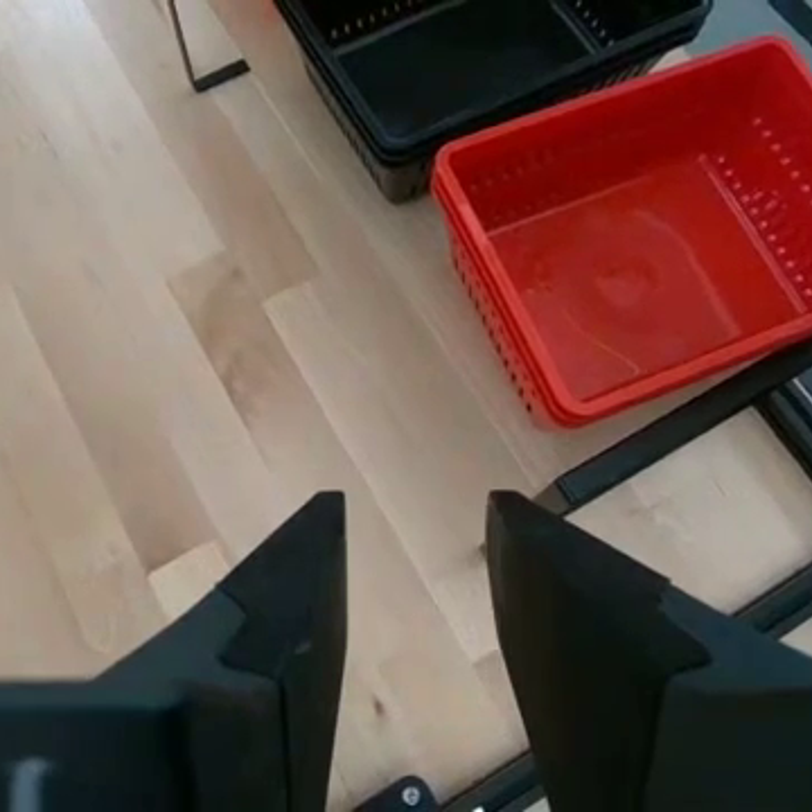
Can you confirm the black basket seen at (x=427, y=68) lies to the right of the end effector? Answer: yes
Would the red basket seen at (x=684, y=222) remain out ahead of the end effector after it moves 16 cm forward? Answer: yes
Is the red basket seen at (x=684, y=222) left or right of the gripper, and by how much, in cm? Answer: About 14.6 cm to the right.
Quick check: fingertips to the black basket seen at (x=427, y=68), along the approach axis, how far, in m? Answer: Estimated 0.302 m.
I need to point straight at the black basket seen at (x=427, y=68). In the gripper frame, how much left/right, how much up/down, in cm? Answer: You'd move 3.2 cm to the right and 8.6 cm up.
